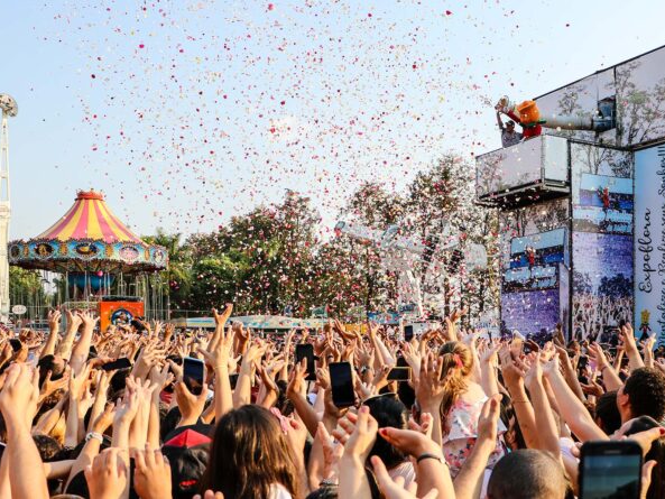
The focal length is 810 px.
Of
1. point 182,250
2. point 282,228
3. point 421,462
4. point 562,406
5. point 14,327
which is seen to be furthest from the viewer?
point 182,250

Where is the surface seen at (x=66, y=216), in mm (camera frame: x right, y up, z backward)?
(-13393, 1641, -41825)

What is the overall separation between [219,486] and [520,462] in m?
1.00

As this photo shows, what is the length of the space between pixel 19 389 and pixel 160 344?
6.64 metres

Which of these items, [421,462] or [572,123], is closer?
[421,462]

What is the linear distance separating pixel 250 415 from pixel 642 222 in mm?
27546

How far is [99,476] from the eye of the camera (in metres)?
2.53

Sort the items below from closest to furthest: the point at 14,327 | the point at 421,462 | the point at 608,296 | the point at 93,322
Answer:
the point at 421,462, the point at 93,322, the point at 608,296, the point at 14,327

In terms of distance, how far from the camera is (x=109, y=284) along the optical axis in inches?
1717

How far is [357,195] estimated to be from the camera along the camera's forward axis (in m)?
35.9

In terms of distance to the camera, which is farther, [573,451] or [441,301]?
[441,301]

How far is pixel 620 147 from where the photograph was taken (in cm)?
2851

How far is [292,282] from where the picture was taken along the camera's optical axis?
152 feet

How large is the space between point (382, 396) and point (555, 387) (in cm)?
103

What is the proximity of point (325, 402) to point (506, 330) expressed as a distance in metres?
26.7

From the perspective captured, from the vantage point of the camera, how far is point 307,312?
45.0 meters

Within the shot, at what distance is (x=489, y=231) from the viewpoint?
36664 millimetres

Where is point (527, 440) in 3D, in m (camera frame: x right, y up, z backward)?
(0.88, -0.86, -3.62)

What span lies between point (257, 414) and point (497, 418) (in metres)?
0.85

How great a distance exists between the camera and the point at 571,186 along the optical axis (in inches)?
1075

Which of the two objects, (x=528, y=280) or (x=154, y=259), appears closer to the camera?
(x=528, y=280)

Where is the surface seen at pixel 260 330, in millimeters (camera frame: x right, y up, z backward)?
(-3190, -3603, -36479)

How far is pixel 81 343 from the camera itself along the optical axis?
7077 millimetres
